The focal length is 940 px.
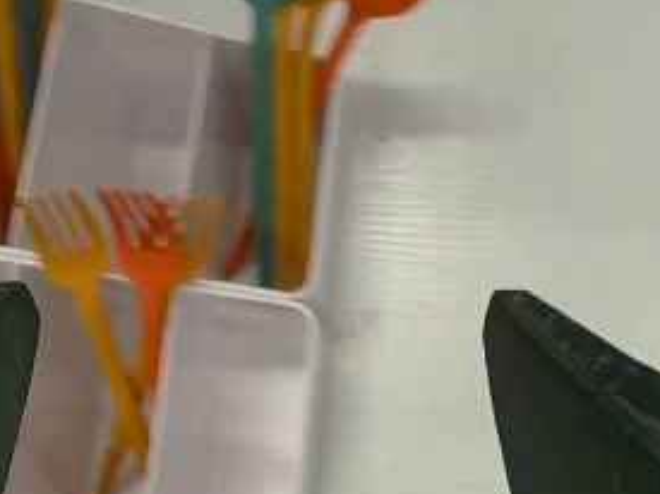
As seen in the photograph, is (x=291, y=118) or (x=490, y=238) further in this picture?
(x=490, y=238)

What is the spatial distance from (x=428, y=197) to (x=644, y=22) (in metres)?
0.13

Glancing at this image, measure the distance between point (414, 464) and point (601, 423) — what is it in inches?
12.11

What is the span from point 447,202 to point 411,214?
17mm

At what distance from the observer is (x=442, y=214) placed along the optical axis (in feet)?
1.36

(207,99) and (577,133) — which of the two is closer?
(207,99)

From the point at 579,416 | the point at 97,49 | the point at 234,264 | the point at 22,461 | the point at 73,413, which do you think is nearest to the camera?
the point at 579,416

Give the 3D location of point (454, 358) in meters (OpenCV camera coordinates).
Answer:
(0.053, 0.047, 0.403)

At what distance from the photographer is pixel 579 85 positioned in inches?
16.63

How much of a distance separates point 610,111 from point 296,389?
185 millimetres

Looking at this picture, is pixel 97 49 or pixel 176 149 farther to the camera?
pixel 176 149

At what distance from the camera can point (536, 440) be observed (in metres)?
0.12

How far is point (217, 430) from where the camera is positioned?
1.306ft

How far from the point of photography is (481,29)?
0.43m

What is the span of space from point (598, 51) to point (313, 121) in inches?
5.87

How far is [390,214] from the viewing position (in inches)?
16.44

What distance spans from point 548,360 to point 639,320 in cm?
30.2

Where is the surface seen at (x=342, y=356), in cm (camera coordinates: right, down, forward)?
(0.5, 4.6, 40.7)

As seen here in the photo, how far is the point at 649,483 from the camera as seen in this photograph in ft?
0.28

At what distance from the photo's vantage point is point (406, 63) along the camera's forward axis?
431mm

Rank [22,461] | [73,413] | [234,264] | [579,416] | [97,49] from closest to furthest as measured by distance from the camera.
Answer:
[579,416] → [22,461] → [97,49] → [73,413] → [234,264]

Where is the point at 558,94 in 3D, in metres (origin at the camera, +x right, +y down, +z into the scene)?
(0.102, -0.069, 0.423)

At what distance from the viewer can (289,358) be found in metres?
0.40
